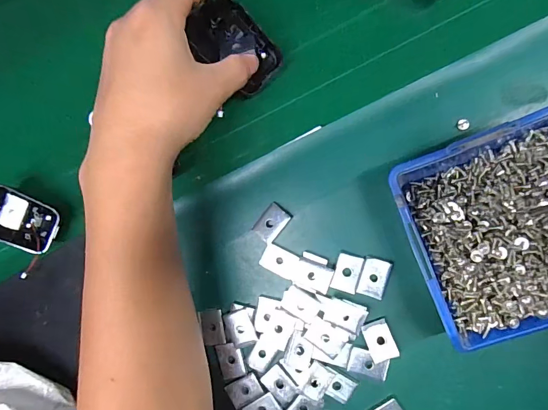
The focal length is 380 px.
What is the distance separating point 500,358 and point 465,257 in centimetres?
9.5

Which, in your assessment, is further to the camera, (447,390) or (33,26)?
(33,26)

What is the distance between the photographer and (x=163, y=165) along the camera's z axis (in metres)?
0.211

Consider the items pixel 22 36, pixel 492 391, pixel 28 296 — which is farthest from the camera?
pixel 22 36

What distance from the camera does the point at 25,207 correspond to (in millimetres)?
331

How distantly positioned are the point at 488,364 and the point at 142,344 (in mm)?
239

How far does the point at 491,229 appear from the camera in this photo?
0.234 metres

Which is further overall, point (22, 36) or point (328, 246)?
point (22, 36)

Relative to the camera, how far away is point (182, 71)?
0.228 meters

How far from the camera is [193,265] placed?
30.9cm

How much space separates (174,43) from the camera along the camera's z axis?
0.227m

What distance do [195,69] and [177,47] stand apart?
0.62 inches

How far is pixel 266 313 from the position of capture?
0.290m

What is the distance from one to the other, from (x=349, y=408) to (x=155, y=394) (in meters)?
0.156

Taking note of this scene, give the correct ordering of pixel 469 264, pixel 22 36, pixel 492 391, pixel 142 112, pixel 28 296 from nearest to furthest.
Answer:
1. pixel 142 112
2. pixel 469 264
3. pixel 492 391
4. pixel 28 296
5. pixel 22 36

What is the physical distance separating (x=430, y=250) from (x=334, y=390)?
0.430 ft

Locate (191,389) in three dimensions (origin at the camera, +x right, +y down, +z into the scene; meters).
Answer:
(-0.050, 0.112, 0.223)

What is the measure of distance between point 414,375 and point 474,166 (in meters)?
0.159

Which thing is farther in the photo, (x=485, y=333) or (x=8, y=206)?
(x=8, y=206)

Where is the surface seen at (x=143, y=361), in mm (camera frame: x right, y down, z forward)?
(-73, 87, 205)

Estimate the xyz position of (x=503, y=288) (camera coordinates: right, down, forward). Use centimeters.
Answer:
(14.0, 5.1, 22.8)

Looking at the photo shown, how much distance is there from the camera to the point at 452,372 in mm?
273

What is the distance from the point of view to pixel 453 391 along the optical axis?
27.3cm
